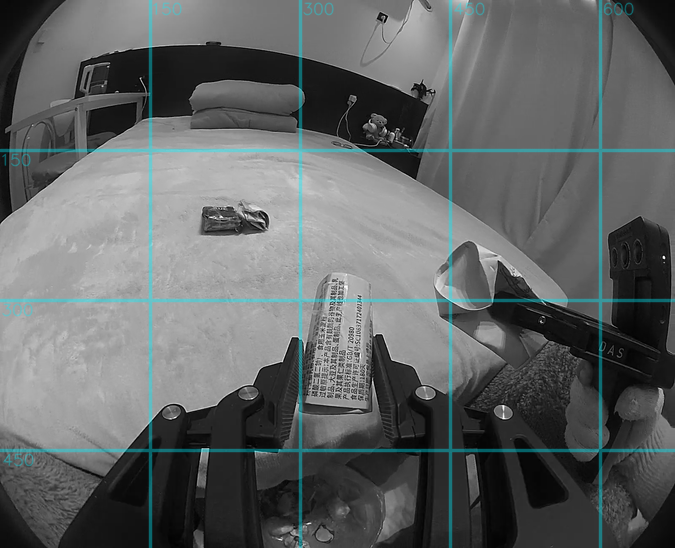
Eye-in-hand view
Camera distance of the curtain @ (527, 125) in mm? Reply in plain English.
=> Roughly 1035 mm from the viewpoint.
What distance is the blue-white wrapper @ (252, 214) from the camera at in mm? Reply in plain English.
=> The blue-white wrapper @ (252, 214) sits about 337 mm away.
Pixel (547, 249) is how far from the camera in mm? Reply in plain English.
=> It's about 1019 mm away.
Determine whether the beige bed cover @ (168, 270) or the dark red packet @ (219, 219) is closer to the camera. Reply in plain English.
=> The beige bed cover is closest.
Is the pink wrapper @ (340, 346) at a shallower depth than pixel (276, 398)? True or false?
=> false
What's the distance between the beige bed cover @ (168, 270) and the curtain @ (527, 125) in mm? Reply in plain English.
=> ~1776 mm
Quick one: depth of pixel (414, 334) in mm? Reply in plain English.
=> That's 295 mm.
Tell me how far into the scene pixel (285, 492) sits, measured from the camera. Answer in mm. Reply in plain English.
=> That's 424 mm.
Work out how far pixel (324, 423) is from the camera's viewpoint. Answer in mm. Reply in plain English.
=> The depth is 195 mm.
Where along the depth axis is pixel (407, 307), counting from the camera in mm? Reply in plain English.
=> 329 mm, roughly.
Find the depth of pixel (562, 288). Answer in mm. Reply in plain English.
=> 971 mm from the camera.
